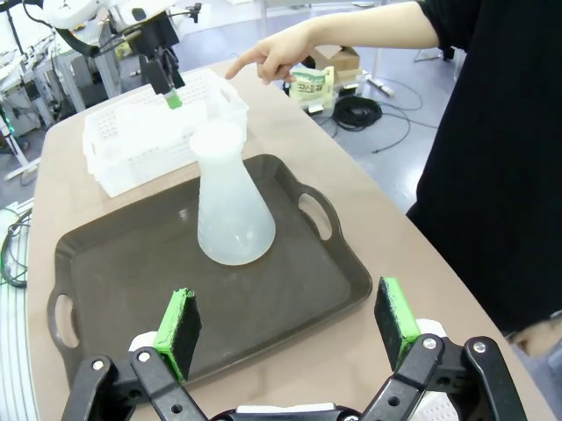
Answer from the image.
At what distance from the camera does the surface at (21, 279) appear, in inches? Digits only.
21.5

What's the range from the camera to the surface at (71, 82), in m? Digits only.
1.743

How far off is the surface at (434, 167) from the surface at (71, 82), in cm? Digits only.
231.9

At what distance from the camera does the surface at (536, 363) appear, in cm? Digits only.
100.6

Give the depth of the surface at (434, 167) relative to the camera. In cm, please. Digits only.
44.9

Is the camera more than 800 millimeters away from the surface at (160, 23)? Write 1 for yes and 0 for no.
0

